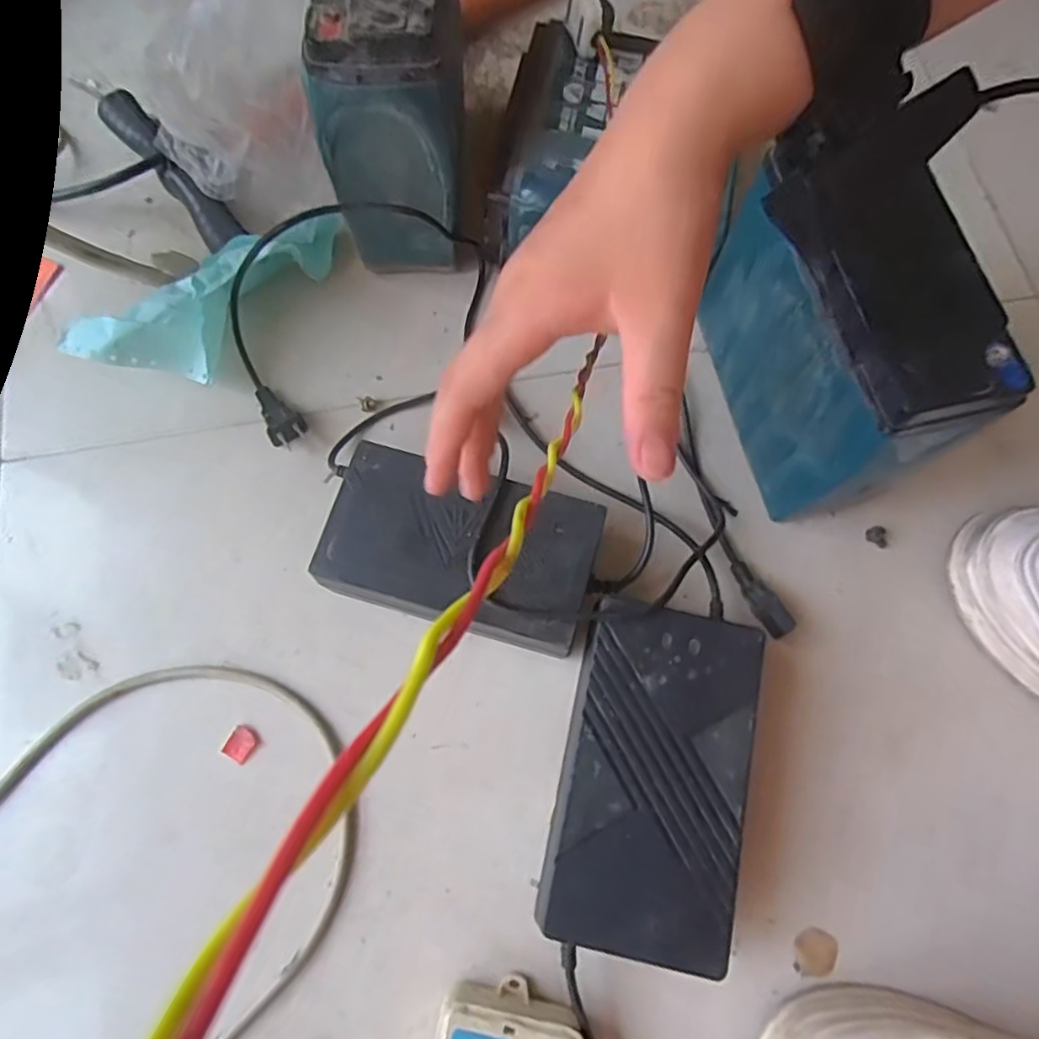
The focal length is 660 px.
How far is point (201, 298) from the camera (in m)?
0.444
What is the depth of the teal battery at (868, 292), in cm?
41.4
